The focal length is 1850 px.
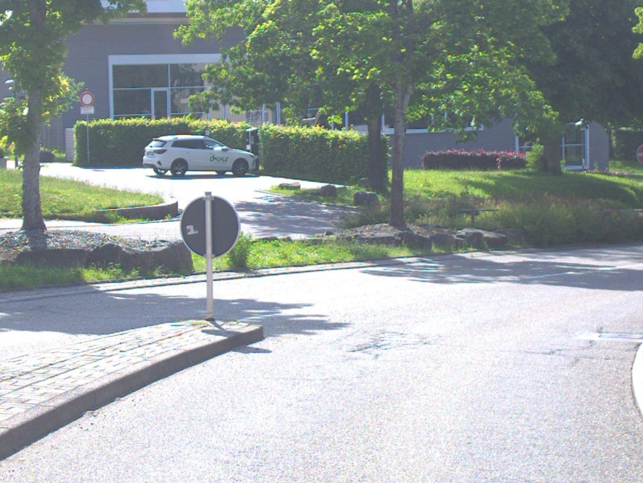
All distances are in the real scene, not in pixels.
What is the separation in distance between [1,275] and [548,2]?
19284 mm

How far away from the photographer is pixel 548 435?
11.4m

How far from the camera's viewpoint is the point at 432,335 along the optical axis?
19.6m

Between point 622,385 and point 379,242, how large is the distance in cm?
2591

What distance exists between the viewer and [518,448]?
1081 centimetres

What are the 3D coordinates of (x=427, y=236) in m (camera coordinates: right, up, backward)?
(2.32, 0.10, -40.79)

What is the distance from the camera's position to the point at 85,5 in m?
27.6

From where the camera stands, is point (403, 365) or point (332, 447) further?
point (403, 365)

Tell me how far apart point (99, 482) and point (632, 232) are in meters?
41.3

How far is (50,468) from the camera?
31.5 ft

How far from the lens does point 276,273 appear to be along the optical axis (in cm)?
3141

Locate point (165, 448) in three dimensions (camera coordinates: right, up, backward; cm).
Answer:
(-88, -116, -1046)

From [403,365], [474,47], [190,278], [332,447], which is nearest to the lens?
[332,447]

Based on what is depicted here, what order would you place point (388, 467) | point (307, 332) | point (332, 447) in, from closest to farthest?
point (388, 467) < point (332, 447) < point (307, 332)

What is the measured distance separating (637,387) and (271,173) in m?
59.0

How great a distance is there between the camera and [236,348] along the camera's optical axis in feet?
53.5

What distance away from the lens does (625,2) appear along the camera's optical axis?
234ft

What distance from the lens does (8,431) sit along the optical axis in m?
10.0

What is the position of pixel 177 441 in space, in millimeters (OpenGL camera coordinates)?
(-841, -1153, -10787)

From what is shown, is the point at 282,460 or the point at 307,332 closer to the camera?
the point at 282,460

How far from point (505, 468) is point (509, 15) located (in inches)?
1191

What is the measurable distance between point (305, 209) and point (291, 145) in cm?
1741

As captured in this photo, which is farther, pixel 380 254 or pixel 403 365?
pixel 380 254
